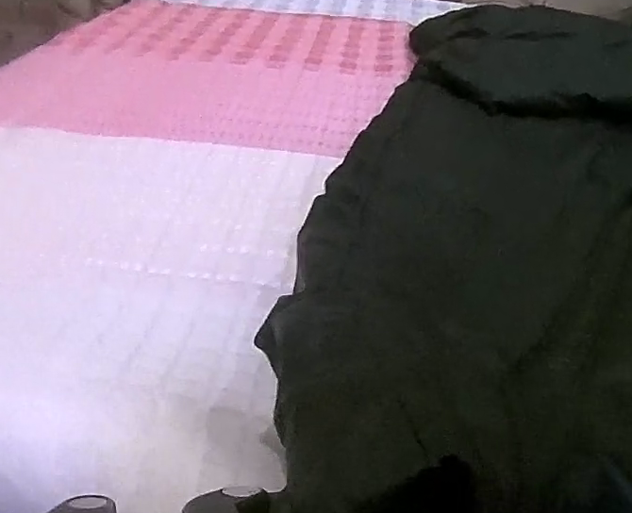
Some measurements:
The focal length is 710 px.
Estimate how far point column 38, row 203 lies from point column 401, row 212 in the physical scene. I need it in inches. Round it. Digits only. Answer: 7
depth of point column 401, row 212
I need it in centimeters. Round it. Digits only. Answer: 26
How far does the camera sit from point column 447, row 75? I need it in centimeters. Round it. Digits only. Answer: 40
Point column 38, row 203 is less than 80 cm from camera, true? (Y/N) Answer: Y
